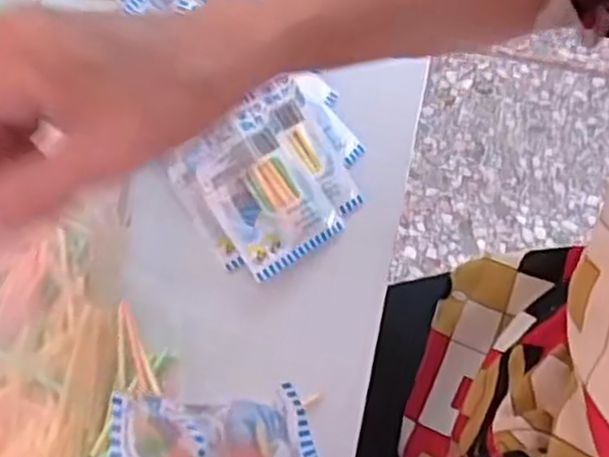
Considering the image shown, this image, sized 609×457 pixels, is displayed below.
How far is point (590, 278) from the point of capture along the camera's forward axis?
11.16 inches

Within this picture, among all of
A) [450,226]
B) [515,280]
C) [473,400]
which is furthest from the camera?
[450,226]

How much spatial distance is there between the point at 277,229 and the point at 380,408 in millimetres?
256

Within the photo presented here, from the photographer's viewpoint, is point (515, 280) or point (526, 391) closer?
point (526, 391)

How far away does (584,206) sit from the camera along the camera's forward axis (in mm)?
1231

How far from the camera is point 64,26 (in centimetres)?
22.9

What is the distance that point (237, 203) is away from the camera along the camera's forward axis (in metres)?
0.437

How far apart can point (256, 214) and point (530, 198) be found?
34.96 inches

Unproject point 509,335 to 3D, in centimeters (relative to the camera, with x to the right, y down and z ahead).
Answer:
(12.9, 6.8, 47.6)

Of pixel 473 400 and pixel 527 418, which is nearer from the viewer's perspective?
pixel 527 418

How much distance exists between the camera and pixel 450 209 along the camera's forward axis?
47.38 inches

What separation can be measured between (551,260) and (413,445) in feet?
0.514

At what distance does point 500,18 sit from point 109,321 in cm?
25.5

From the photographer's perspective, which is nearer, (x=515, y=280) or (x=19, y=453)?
(x=19, y=453)

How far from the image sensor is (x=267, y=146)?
444 mm

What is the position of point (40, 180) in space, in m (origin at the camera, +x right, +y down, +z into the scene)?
(-0.088, -0.016, 0.241)

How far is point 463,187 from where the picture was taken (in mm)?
1224

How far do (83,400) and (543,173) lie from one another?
1018 millimetres

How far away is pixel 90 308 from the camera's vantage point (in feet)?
1.300

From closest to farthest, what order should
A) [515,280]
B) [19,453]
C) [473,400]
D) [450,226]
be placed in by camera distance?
[19,453], [473,400], [515,280], [450,226]

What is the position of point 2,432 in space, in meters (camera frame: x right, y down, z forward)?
(-0.148, 0.100, 0.358)

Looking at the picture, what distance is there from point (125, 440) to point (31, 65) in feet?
0.407

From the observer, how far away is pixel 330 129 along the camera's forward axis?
1.534ft
